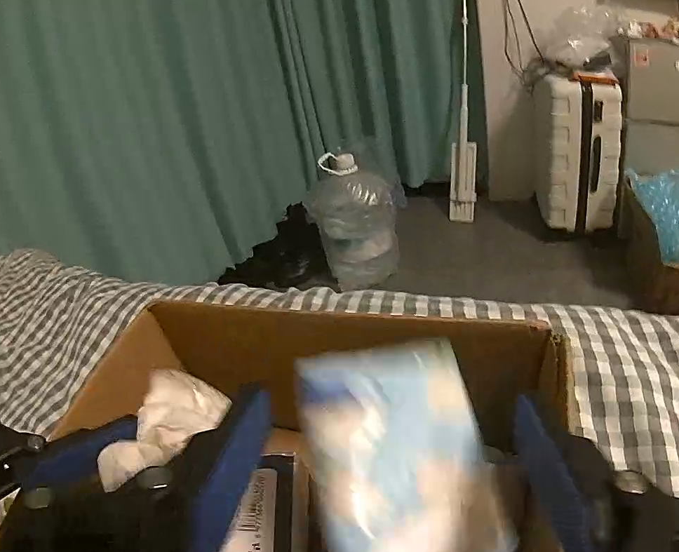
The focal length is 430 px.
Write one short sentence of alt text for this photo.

A gripper holds a blurry light-blue packet over an open cardboard box on a checkered cloth.

Tell me the distance from the viewpoint to the spot at x=402, y=468. In millimetres, please.

113 mm

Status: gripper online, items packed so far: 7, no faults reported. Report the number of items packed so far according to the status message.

7 items

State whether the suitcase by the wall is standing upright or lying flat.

standing upright

What is the Euclidean distance between the spot at x=670, y=412 and the box at x=339, y=334 in millimetres?

215 mm

The spot at x=165, y=399 from the spot at x=151, y=247, distance in millimetres?

1166 mm

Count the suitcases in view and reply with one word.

One

